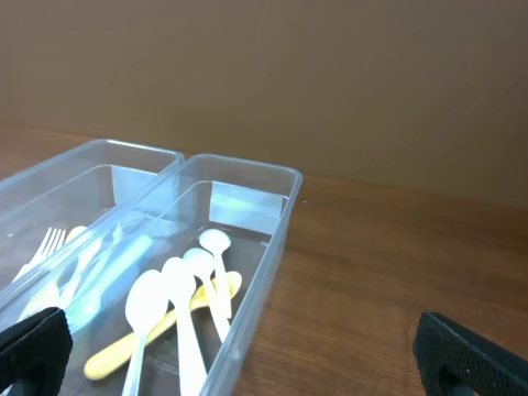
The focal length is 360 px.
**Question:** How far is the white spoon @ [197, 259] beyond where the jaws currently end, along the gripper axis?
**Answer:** 25.3 cm ahead.

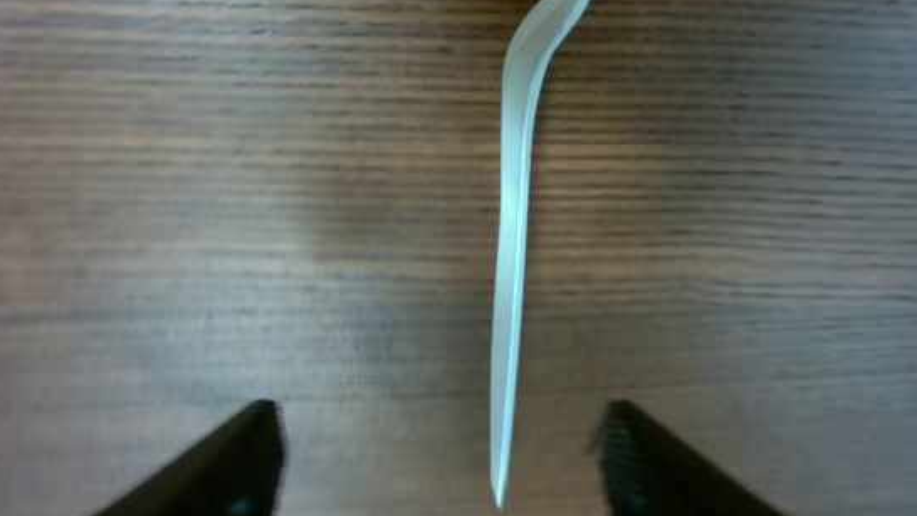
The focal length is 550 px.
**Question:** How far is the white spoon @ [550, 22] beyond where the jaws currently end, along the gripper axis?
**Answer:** 3.3 cm ahead.

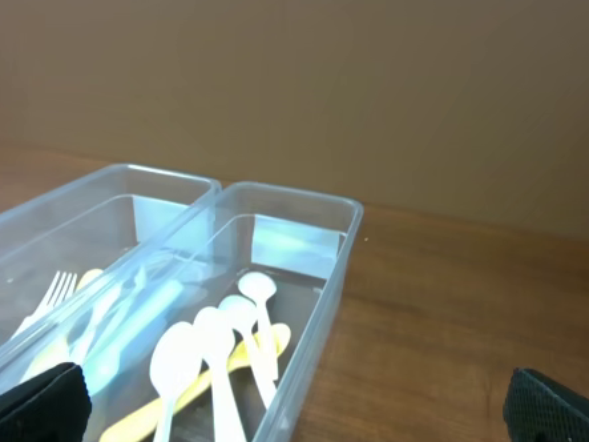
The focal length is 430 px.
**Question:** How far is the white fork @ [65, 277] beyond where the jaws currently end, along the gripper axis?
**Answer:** 29.1 cm ahead.

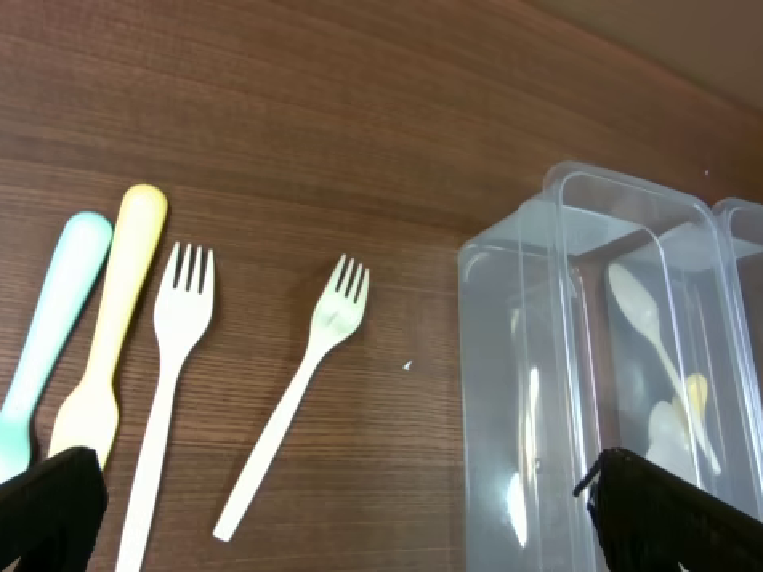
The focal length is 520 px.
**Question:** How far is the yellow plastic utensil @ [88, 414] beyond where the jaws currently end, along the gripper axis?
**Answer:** 11.4 cm ahead.

